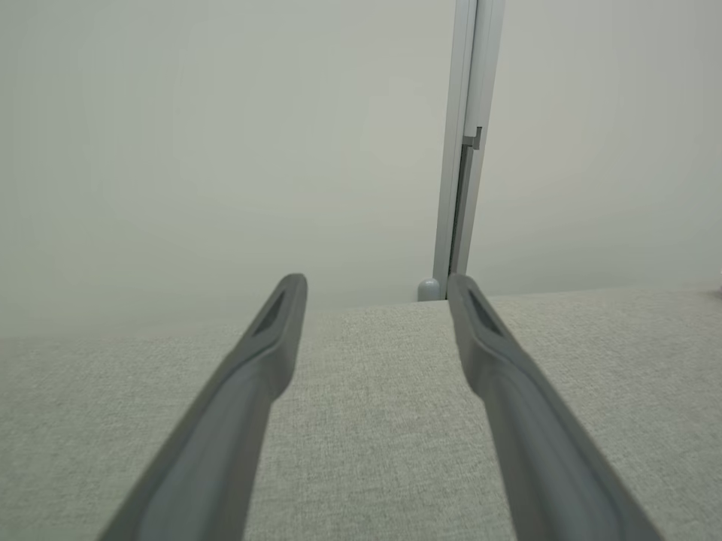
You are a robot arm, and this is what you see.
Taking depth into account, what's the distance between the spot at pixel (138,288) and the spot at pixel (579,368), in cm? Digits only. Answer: 64.5
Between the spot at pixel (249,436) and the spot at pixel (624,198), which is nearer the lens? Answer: spot at pixel (249,436)
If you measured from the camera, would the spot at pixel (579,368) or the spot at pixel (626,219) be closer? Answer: spot at pixel (579,368)
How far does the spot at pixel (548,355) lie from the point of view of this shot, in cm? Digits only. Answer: 27.1
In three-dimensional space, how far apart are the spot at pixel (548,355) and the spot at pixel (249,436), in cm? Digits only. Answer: 26.4
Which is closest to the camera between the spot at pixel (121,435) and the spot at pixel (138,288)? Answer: spot at pixel (121,435)
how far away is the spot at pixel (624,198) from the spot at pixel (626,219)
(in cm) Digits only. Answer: 4.3
